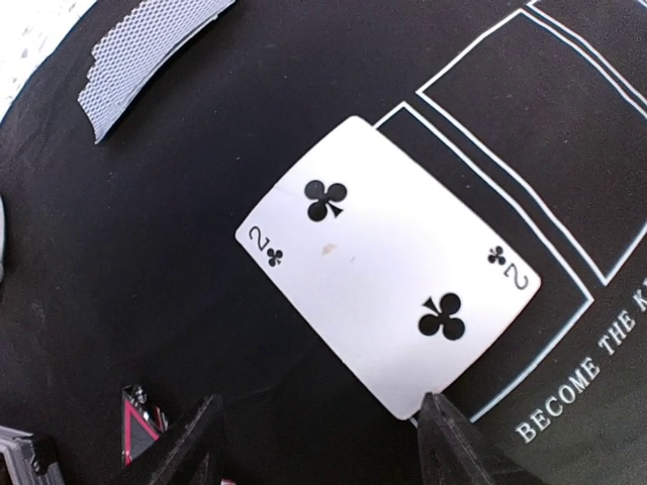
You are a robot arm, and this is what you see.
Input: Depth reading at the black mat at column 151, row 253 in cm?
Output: 12.7
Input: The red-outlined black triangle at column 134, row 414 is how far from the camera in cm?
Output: 10.7
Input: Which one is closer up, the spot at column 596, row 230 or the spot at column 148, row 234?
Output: spot at column 596, row 230
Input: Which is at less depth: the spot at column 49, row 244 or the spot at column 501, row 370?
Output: spot at column 501, row 370
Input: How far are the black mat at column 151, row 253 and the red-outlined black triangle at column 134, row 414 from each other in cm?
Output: 6.5
